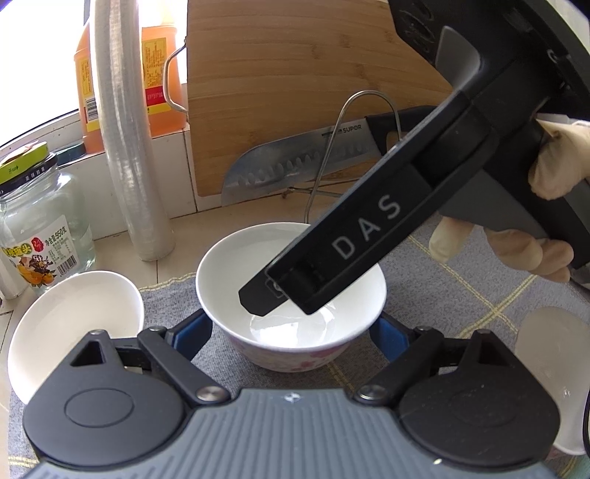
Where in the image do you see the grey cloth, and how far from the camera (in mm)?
[461,295], 211 mm

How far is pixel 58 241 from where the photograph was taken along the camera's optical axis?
18.6 centimetres

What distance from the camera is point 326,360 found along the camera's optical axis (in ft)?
0.441

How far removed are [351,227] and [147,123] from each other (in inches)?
8.95

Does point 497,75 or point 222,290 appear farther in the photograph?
point 222,290

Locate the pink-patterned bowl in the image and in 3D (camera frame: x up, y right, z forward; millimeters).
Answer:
(246, 263), at (-11, -32, 192)

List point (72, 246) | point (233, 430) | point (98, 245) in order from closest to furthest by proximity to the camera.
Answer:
point (233, 430), point (72, 246), point (98, 245)

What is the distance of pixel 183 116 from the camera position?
289mm

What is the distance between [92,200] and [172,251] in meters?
0.133

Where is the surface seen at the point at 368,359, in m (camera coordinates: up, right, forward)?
(-0.075, 0.051, 0.168)

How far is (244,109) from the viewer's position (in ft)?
0.791

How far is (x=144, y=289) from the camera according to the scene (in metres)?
0.221

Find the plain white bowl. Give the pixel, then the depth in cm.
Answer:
[70, 324], 14.9 cm

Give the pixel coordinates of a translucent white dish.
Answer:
[553,369]

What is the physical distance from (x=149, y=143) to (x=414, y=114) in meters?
0.284

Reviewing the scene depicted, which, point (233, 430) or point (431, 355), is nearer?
point (233, 430)

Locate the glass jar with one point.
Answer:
(41, 236)

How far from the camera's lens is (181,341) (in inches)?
4.18

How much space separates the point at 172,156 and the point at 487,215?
1.027ft

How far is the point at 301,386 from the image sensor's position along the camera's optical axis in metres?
0.153

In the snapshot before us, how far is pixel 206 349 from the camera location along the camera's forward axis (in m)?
0.173

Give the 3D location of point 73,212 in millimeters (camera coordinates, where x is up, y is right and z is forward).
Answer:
(34, -212, 203)
